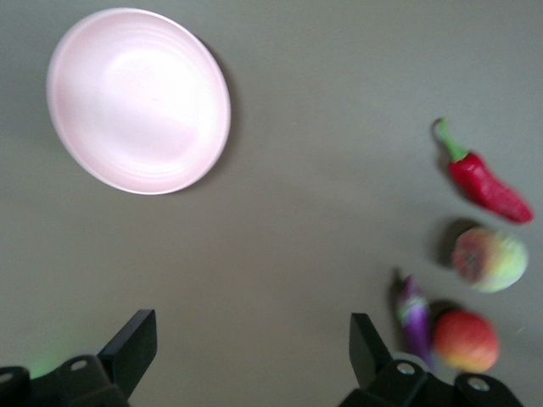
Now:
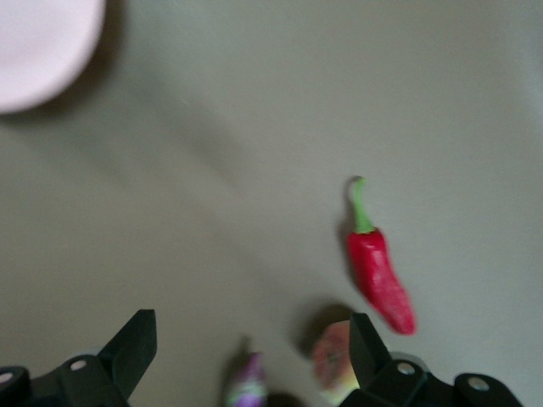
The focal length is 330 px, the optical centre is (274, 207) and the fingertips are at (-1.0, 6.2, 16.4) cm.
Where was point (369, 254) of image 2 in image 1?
[471, 173]
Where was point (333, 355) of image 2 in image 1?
[470, 257]
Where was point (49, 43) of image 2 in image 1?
[200, 134]
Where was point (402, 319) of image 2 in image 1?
[518, 211]
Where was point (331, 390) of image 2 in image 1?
[479, 281]
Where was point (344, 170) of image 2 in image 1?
[427, 118]
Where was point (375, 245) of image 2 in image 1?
[473, 164]
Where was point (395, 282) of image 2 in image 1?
[500, 186]
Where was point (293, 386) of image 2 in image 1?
[446, 291]
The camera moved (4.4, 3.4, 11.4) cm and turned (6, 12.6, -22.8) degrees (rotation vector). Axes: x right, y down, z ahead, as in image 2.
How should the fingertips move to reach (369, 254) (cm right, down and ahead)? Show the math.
Match in image 1: (471, 173)
Lens distortion: small, but the shift is too small to rely on once the turn is undone
Depth ≈ 30.7 cm
Right of the camera = (x − centre x) × depth / focal length = (369 − 274) × 30.7 / 330 = 8.8 cm
Down from the camera = (y − centre y) × depth / focal length = (254 − 207) × 30.7 / 330 = 4.4 cm
Offset = (right, down, depth) − fingertips = (8.8, 4.4, 30.7) − (-1.0, 6.2, 16.4) = (9.8, -1.8, 14.3) cm
If I closed now, would that point be between the fingertips? no
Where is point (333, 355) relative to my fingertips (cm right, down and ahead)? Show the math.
Match in image 1: (470, 257)
Lens distortion: small, but the shift is too small to rely on once the turn is undone
Depth ≈ 31.1 cm
Right of the camera ≈ 5.6 cm
Down from the camera ≈ 14.1 cm
Offset = (right, down, depth) − fingertips = (5.6, 14.1, 31.1) − (-1.0, 6.2, 16.4) = (6.6, 7.9, 14.7) cm
If I closed now, would that point be between the fingertips? no
